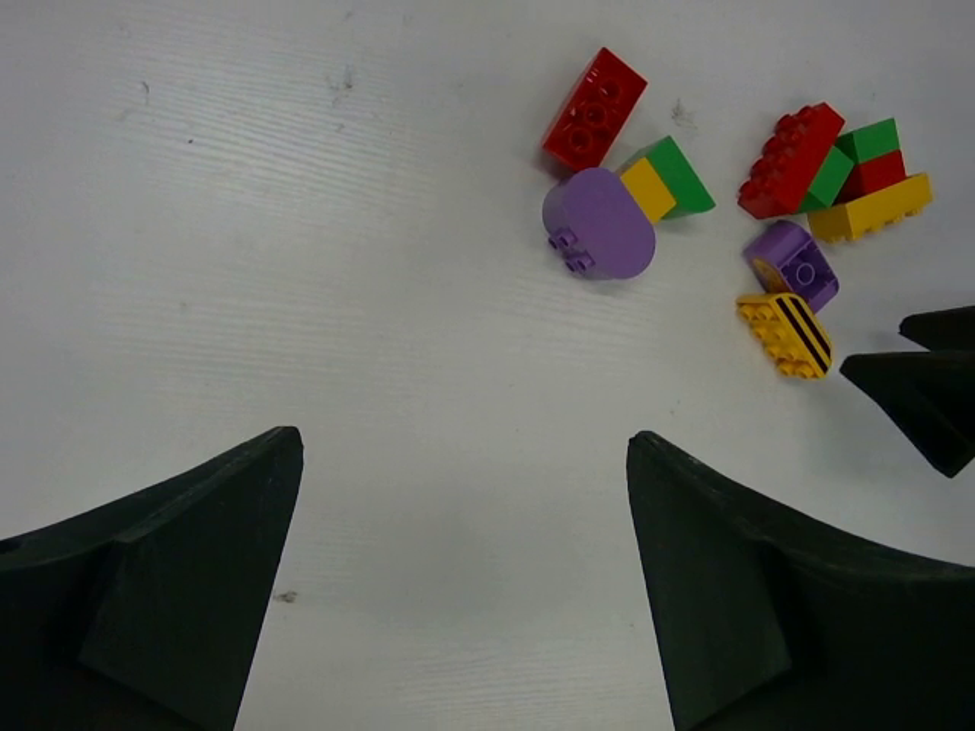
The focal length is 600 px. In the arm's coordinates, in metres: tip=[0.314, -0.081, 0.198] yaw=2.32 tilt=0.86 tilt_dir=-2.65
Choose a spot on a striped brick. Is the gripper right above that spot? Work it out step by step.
Striped brick: pixel (785, 332)
Going straight down, the gripper lands at: (380, 387)
Offset right in the image: about 0.233 m
Offset up in the image: about 0.030 m
Image right, in the arm's axes = (cos(yaw), sin(yaw)) = (cos(2.32), sin(2.32)) = (-0.681, 0.732)
Image up, in the arm's axes = (-sin(yaw), cos(yaw)) = (-0.732, -0.681)
Move = offset right * image right + offset up * image up = 0.233 * (-0.681, 0.732) + 0.030 * (-0.732, -0.681) = (-0.181, 0.150) m
Goal = tip + move = (0.314, -0.081) + (-0.181, 0.150) = (0.133, 0.069) m
Length of the move = sqrt((-0.181)^2 + 0.150^2) = 0.235 m
Lined up (within 0.02 m)? 0.235 >= 0.02, so no
